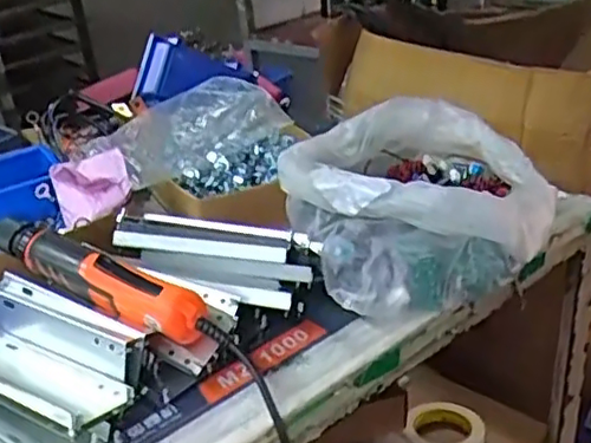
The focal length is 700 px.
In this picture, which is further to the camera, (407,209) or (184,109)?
(184,109)

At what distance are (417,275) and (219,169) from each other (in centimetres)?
30.0

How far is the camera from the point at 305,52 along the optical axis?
8.183ft

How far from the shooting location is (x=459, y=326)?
2.186 ft

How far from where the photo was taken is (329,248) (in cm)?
67.6

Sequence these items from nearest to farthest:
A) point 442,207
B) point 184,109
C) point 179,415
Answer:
point 179,415
point 442,207
point 184,109

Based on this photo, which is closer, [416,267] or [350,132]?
[416,267]

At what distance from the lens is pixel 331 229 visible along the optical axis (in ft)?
2.273

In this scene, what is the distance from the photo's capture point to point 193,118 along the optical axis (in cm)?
86.1

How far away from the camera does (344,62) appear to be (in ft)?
4.439

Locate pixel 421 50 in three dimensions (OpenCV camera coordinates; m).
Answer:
(0.200, -0.272, 1.132)

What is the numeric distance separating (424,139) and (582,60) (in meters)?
0.681

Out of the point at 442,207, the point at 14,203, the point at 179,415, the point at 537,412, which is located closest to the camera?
the point at 179,415

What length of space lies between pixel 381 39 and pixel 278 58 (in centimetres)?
151.6

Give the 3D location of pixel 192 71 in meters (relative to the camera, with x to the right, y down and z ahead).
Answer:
(-0.141, -0.205, 0.962)

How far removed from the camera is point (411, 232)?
64.8 centimetres

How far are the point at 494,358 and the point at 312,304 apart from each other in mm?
670

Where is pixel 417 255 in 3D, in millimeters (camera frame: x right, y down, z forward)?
(109, 31, 631)

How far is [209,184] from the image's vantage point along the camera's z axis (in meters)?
0.795

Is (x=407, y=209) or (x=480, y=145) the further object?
(x=480, y=145)

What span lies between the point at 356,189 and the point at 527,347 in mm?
669

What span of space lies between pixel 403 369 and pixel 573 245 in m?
0.276

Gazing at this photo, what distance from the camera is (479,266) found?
643 mm
